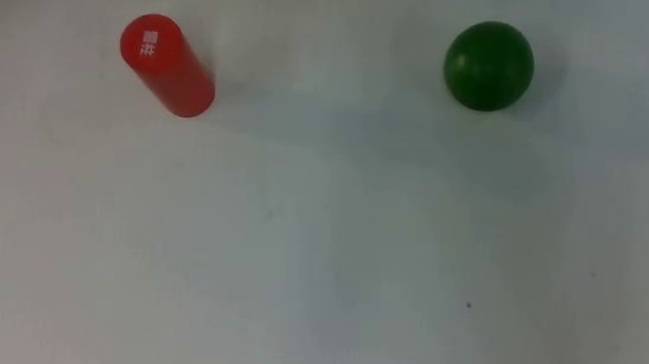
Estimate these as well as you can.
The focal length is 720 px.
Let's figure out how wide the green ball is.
0.045 m.
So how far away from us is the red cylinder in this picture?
0.333 m.
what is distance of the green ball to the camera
0.350 m.
